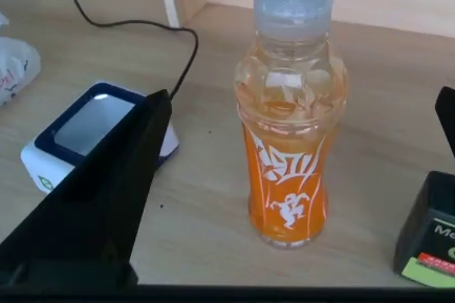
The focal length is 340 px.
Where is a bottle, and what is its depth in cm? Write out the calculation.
Pixel: (289, 71)
Edges: (237, 101), (345, 101)
Size in the image = 345 - 237 = 108 px
Real size: about 6.3 cm
Distance from the camera = focal length * real size / size in the image = 340 * 6.3 / 108 = 19.8 cm
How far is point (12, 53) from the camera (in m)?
0.435
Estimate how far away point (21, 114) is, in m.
0.404
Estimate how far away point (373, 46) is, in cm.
48.1
